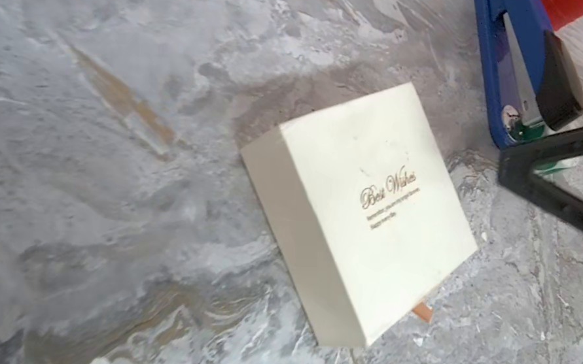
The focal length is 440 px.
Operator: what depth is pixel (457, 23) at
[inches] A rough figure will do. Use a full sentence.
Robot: Pixel (457, 23) appears at a camera distance of 13 in.
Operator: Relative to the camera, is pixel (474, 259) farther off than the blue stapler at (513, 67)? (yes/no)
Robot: No
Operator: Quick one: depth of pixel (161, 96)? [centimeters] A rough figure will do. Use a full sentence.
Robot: Relative to the camera, pixel (161, 96) sits at a depth of 19 cm.
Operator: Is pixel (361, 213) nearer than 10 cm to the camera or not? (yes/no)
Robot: No
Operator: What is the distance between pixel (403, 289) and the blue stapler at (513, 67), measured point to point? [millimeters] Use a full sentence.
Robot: Between pixel (403, 289) and the blue stapler at (513, 67), the distance is 230 mm.
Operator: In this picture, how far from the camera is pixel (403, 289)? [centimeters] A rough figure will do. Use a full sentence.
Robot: The z-distance from the camera to pixel (403, 289) is 19 cm.
